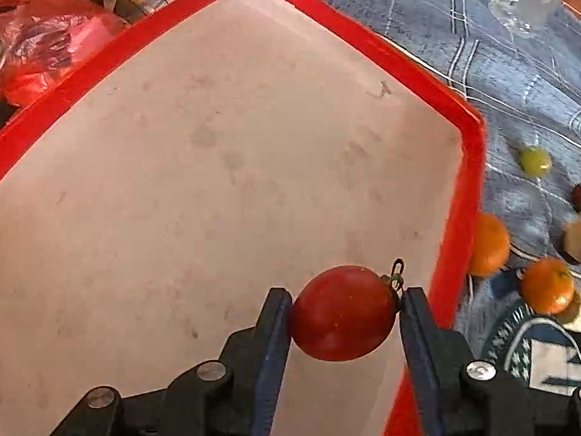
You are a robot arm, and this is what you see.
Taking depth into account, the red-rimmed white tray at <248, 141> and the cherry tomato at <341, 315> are 117 millimeters apart.
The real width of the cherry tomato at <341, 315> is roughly 32 millimeters.
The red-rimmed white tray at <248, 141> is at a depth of 191 millimeters.
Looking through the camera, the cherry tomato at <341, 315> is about 106 millimeters away.
